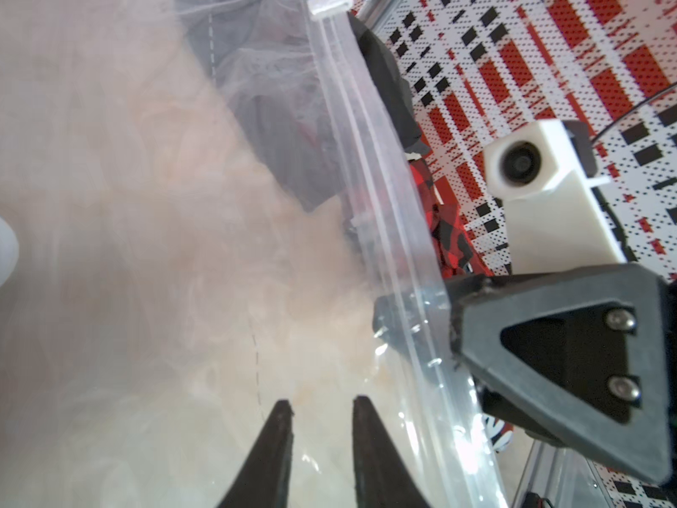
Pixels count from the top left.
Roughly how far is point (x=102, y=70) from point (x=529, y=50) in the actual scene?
~21.9 inches
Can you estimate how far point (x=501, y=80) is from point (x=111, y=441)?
~24.8 inches
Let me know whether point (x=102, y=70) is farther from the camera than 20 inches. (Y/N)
N
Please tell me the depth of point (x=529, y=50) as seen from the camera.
~17.8 inches
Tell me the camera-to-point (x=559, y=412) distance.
~3.8 inches
